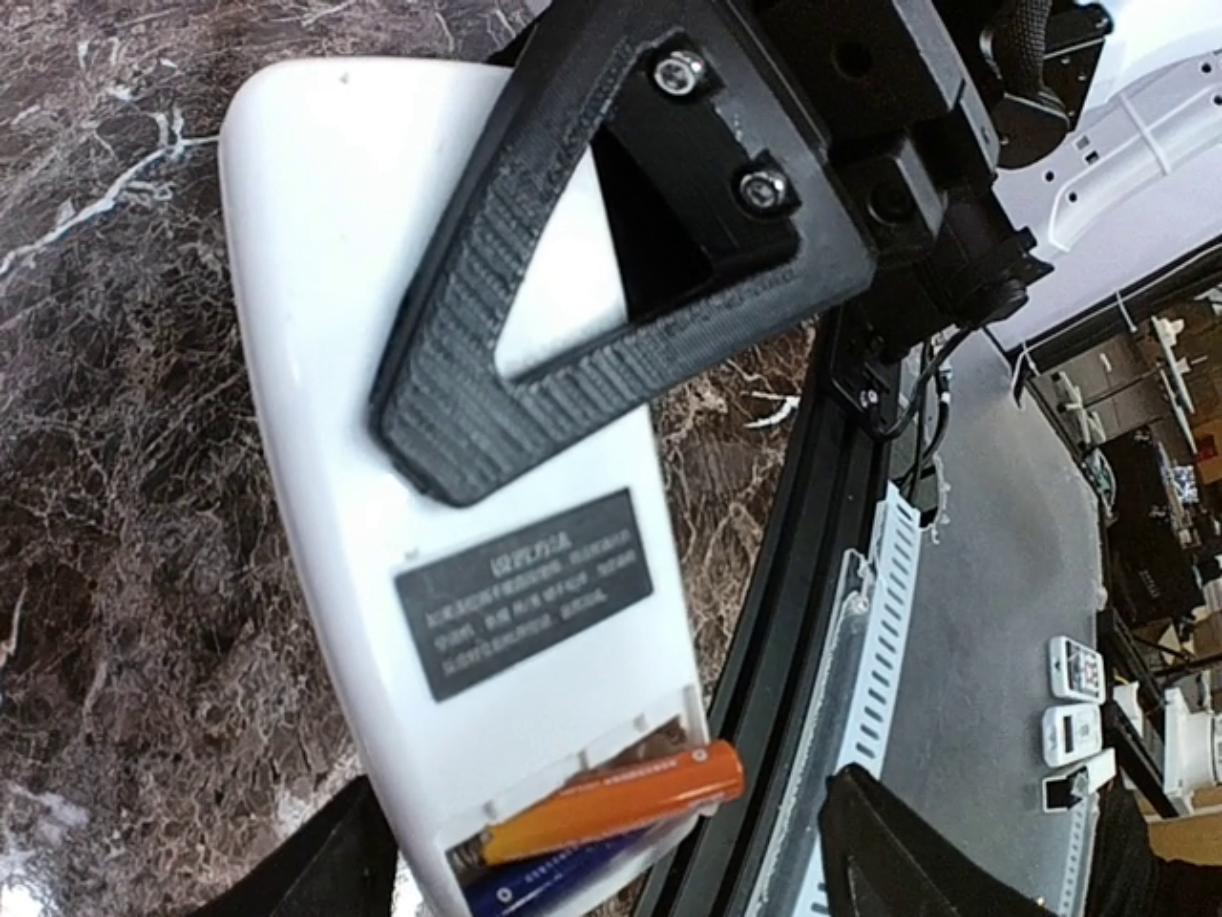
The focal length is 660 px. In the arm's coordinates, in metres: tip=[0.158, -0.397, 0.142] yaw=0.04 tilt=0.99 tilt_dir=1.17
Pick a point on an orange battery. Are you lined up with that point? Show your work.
Orange battery: at (621, 801)
Where the gripper would land if lowered straight down: (610, 808)
Gap right in the image: about -0.001 m
Gap up in the image: about 0.002 m
Image right, in the arm's axes = (cos(yaw), sin(yaw)) = (cos(0.04), sin(0.04)) = (0.999, 0.040)
Image up, in the arm's axes = (-sin(yaw), cos(yaw)) = (-0.040, 0.999)
Move = gap right * image right + gap up * image up = -0.001 * (0.999, 0.040) + 0.002 * (-0.040, 0.999) = (-0.001, 0.002) m
Goal = tip + move = (0.158, -0.397) + (-0.001, 0.002) = (0.157, -0.395) m
Length of the move = sqrt((-0.001)^2 + 0.002^2) = 0.002 m
Lined up (within 0.02 m)? 0.002 < 0.02, so yes
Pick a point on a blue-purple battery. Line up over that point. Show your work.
Blue-purple battery: at (520, 889)
Where the gripper would land if lowered straight down: (610, 808)
Gap right in the image: about -0.014 m
Gap up in the image: about -0.012 m
Image right, in the arm's axes = (cos(yaw), sin(yaw)) = (cos(0.04), sin(0.04)) = (0.999, 0.040)
Image up, in the arm's axes = (-sin(yaw), cos(yaw)) = (-0.040, 0.999)
Move = gap right * image right + gap up * image up = -0.014 * (0.999, 0.040) + (-0.012) * (-0.040, 0.999) = (-0.014, -0.013) m
Goal = tip + move = (0.158, -0.397) + (-0.014, -0.013) = (0.144, -0.410) m
Length of the move = sqrt((-0.014)^2 + (-0.013)^2) = 0.019 m
Lined up already (within 0.02 m)? 0.019 < 0.02, so yes
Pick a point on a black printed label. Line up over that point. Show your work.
Black printed label: at (489, 606)
Where the gripper would land if lowered straight down: (610, 808)
Gap right in the image: about -0.027 m
Gap up in the image: about 0.027 m
Image right, in the arm's axes = (cos(yaw), sin(yaw)) = (cos(0.04), sin(0.04)) = (0.999, 0.040)
Image up, in the arm's axes = (-sin(yaw), cos(yaw)) = (-0.040, 0.999)
Move = gap right * image right + gap up * image up = -0.027 * (0.999, 0.040) + 0.027 * (-0.040, 0.999) = (-0.028, 0.026) m
Goal = tip + move = (0.158, -0.397) + (-0.028, 0.026) = (0.130, -0.371) m
Length of the move = sqrt((-0.028)^2 + 0.026^2) = 0.038 m
Lined up already (within 0.02 m)? 0.038 >= 0.02, so no
